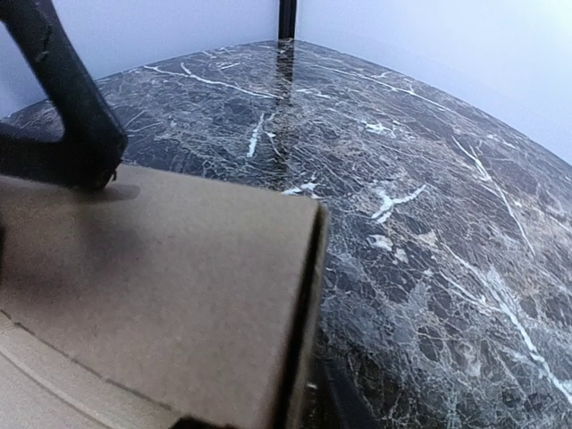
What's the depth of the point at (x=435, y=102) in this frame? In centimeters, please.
37.9

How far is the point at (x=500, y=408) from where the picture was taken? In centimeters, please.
10.1

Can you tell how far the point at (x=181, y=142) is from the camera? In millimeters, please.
257

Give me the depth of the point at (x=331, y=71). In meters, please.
0.434

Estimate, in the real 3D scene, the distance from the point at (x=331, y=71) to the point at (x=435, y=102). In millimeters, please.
166

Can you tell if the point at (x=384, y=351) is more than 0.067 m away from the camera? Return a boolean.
true

